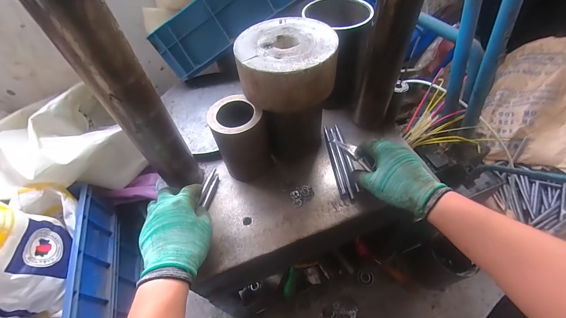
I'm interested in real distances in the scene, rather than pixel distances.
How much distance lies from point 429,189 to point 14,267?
79.1 centimetres

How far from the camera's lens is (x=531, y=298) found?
285 millimetres

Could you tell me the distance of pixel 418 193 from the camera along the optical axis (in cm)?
35.7

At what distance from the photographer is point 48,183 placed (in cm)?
63.9

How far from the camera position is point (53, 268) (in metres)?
0.60

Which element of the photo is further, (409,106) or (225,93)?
(409,106)

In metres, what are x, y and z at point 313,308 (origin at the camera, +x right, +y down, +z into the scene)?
(0.087, 0.423, 0.736)

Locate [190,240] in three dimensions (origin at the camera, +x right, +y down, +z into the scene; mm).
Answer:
(-122, 106, 341)

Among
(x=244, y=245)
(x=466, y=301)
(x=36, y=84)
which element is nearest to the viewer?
(x=244, y=245)

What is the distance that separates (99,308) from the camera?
60.8 centimetres

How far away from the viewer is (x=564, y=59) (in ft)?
2.60

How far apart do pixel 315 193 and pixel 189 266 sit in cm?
23.7

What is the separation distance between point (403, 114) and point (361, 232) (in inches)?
14.03

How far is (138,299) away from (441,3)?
144.1 cm

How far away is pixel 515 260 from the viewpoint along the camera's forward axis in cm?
29.6

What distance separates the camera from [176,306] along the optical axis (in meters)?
0.30

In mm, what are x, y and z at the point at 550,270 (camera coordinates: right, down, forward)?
(284, 118, 276)

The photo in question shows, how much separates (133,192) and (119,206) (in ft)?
0.18

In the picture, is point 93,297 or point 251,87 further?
point 93,297

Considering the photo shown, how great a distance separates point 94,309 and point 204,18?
2.305 ft

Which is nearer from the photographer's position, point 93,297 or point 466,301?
point 93,297

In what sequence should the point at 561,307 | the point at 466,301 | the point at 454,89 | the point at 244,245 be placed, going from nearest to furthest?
1. the point at 561,307
2. the point at 244,245
3. the point at 454,89
4. the point at 466,301

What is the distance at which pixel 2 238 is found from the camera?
1.662 feet
